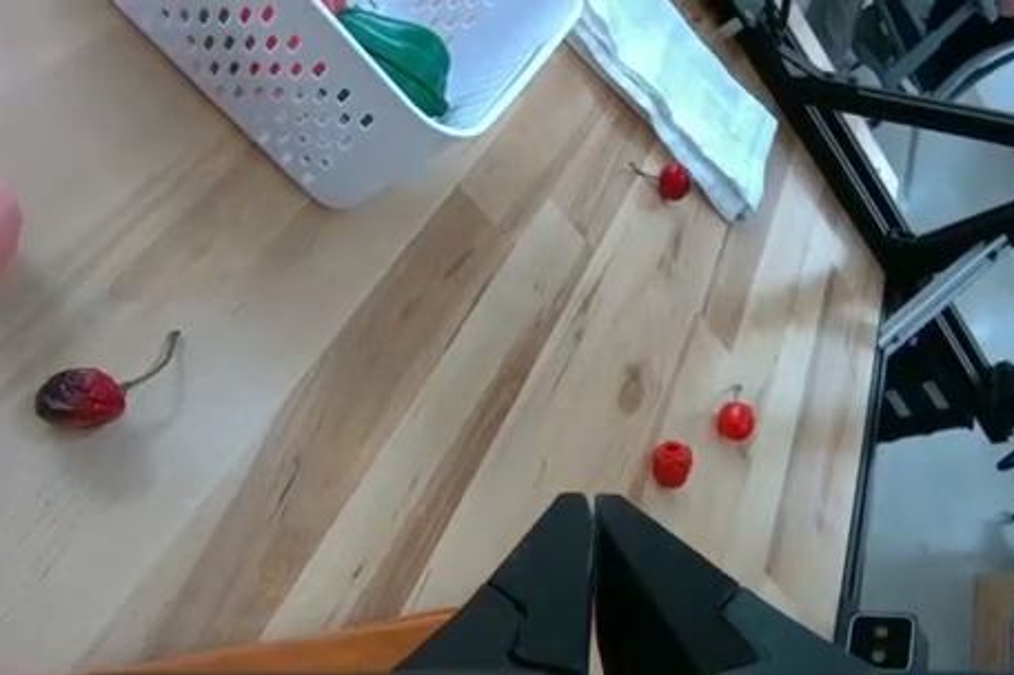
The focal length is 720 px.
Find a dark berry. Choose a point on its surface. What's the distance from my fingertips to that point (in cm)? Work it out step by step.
Where the fingertips would meet: at (604, 531), depth ≈ 11.0 cm
Dark berry: at (85, 398), depth ≈ 21.0 cm
Ahead = object depth - fingertip depth = 21.0 - 11.0 = 10.0 cm
Right of the fingertips ≈ -14.3 cm
Down from the fingertips ≈ -2.1 cm
Straight-line distance = √(ahead² + right² + down²) = √(10.0² + (-14.3)² + (-2.1)²) = 17.6 cm
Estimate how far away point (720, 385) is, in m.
0.48
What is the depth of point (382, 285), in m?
0.32
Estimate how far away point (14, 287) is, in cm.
22.1
